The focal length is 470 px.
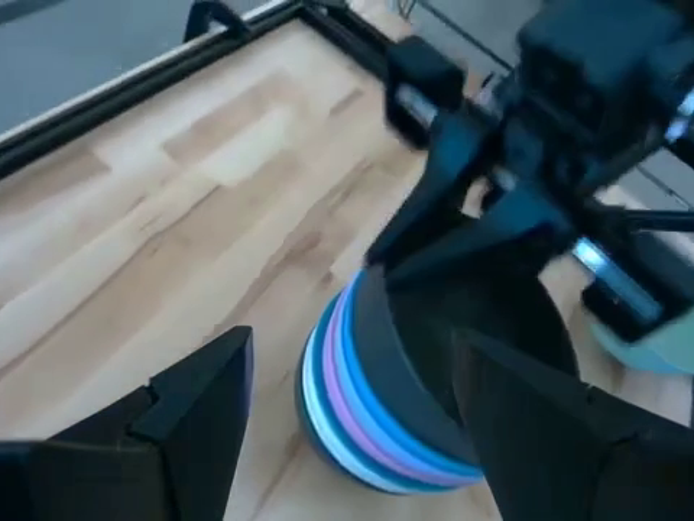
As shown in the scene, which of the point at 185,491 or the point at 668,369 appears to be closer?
the point at 185,491

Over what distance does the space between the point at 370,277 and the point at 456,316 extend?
5.6 cm

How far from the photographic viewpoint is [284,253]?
492 millimetres

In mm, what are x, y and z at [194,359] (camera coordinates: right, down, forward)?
(-28, 18, 84)

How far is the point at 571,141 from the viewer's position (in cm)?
21.4

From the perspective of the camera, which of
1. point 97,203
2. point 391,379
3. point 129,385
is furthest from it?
point 97,203

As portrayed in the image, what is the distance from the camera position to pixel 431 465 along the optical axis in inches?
10.55

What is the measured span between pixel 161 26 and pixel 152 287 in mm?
2120

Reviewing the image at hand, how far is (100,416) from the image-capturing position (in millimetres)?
62

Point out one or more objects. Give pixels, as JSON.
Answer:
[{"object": "black bowl", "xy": [466, 326]}]

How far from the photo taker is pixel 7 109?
1567 millimetres

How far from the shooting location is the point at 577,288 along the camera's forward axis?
0.66 meters

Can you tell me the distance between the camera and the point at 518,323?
0.898 feet

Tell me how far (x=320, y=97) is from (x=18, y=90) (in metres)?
1.58

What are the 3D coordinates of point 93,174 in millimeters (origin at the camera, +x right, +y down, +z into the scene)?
(-251, -85, 444)

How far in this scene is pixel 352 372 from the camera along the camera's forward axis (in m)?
0.28

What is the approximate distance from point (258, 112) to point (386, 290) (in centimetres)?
41.4

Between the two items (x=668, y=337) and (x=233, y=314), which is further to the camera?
(x=668, y=337)
